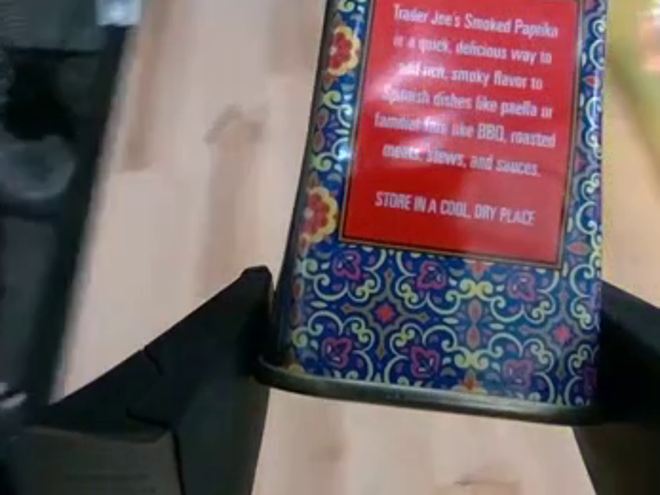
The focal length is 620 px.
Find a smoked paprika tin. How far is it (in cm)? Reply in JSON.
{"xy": [434, 311], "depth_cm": 7.8}
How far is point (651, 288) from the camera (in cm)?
38.4
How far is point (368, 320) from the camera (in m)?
0.078
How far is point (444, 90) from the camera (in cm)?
8.3
